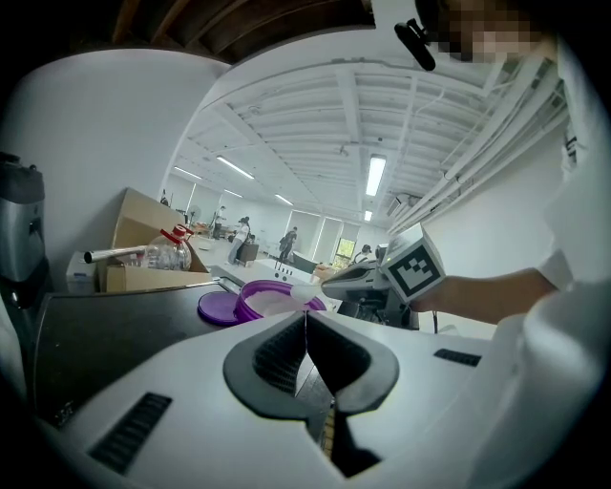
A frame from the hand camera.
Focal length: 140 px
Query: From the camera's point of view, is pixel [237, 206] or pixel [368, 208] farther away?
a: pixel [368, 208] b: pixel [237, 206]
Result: b
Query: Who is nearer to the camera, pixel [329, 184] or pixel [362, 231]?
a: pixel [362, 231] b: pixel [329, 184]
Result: b
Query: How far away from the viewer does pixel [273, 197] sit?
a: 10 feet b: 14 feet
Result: b
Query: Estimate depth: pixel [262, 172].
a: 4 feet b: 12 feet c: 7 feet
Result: b
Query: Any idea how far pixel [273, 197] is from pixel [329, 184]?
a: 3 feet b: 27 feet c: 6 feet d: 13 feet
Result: c
